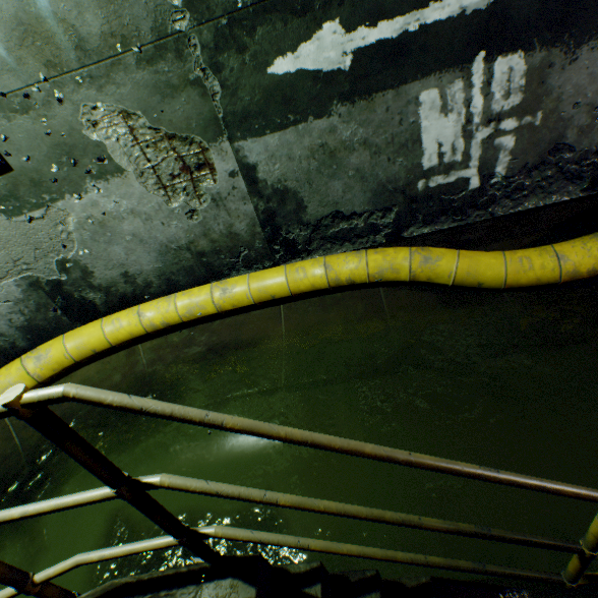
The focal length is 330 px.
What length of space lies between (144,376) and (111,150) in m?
2.60

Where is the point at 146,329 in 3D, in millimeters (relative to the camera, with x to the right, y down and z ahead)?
(-1907, 375, 4103)

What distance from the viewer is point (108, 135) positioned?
10.8 feet

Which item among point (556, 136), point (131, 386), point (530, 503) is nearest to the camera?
point (530, 503)

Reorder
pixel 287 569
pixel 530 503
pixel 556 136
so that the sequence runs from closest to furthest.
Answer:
pixel 287 569
pixel 530 503
pixel 556 136

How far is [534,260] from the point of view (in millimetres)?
3196

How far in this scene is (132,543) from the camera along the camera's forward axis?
4.78 ft

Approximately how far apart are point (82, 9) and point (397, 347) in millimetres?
4044

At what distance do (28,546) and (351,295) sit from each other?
155 inches

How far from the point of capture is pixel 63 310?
4107mm

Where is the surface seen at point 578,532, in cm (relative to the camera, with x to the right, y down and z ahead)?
(173, 145, 202)

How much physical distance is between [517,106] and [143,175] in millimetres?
3891

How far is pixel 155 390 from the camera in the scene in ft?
12.8

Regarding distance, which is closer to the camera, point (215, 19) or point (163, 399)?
point (215, 19)

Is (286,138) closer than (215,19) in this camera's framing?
No

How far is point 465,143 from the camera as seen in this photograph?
337 centimetres

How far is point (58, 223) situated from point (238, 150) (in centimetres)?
218

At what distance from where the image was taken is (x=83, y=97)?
3050mm

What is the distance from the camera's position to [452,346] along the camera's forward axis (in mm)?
3241

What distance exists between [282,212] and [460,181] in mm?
2030

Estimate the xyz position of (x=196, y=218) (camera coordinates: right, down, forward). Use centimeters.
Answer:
(-122, -96, 387)

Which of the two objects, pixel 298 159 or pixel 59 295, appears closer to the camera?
pixel 298 159

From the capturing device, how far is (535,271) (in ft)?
10.5
